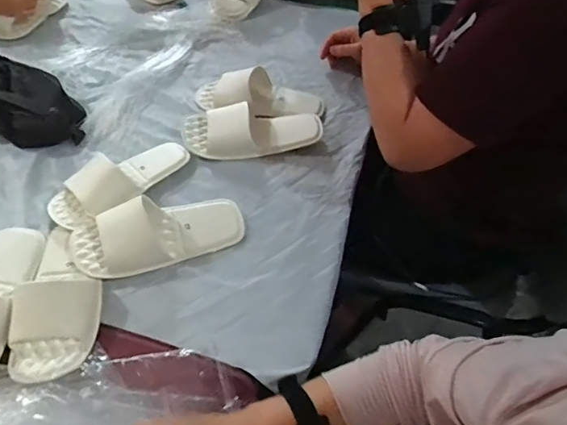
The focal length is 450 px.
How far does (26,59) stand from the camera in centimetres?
85.7

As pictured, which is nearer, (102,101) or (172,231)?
(172,231)

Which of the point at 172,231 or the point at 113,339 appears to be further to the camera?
the point at 172,231

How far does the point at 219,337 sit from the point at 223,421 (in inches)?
5.89

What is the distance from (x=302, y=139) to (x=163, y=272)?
0.313 metres

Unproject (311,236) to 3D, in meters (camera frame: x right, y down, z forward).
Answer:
(0.042, 0.036, 0.679)

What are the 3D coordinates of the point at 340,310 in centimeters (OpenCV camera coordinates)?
(14.8, 25.4, 117.4)

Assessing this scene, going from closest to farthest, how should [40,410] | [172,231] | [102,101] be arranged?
[40,410] → [172,231] → [102,101]

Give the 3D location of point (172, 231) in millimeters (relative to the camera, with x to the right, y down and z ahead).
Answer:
(-158, 28, 646)

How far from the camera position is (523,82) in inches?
30.33

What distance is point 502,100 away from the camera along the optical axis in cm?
86.0

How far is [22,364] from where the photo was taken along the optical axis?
1.752 ft

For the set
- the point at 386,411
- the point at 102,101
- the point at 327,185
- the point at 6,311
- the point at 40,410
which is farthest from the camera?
the point at 102,101

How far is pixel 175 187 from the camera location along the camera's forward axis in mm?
718

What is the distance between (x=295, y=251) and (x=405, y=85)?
0.888 feet

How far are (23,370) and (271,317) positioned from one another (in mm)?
299

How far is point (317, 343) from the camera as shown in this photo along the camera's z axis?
58.2 centimetres

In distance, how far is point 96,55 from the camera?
0.898 meters

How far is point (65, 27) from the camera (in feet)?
3.156

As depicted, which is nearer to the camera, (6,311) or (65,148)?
(6,311)

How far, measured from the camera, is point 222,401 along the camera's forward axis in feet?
1.713

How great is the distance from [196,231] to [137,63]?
0.430 meters

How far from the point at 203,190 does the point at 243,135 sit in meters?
0.114
